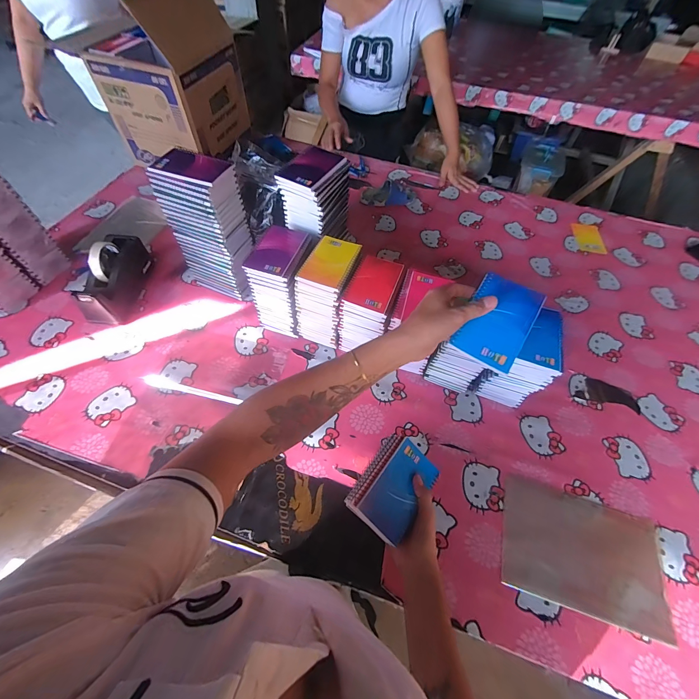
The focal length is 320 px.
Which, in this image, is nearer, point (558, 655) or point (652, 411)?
point (558, 655)

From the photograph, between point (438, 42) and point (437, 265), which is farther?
point (438, 42)

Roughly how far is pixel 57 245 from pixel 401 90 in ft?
4.20

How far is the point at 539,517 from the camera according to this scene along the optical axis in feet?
1.90

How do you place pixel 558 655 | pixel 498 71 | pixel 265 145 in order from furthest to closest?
1. pixel 498 71
2. pixel 265 145
3. pixel 558 655

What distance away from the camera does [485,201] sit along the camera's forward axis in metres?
1.09

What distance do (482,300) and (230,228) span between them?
524 millimetres

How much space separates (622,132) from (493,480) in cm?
208.6

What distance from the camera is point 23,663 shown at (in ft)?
0.49

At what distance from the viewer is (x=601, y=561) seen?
0.54 meters

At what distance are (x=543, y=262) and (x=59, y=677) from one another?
113.1 cm

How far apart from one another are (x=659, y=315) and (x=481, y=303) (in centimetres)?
79.1

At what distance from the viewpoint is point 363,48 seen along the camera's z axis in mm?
1137

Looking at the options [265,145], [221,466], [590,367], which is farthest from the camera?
[265,145]

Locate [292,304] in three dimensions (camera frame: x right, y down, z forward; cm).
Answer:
(-11.7, -9.2, 65.3)

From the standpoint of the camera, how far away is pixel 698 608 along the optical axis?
0.51 m

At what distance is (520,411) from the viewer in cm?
67.0

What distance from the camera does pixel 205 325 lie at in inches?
29.62

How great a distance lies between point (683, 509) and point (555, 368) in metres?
0.39

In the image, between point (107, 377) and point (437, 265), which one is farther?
point (437, 265)

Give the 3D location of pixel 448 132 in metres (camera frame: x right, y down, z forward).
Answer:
(0.345, -0.757, 1.122)

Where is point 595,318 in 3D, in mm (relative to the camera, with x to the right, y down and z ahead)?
(635, -80, 830)

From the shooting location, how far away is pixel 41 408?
0.63m
